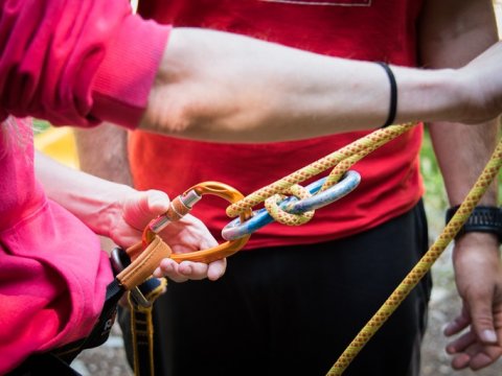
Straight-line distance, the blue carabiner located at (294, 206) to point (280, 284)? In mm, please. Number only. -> 263
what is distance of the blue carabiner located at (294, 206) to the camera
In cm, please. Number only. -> 79.3
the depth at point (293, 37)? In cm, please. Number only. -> 97.4
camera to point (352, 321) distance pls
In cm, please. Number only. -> 105.1
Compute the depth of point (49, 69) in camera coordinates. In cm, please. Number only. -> 64.2
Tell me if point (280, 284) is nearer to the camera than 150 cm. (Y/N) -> Y
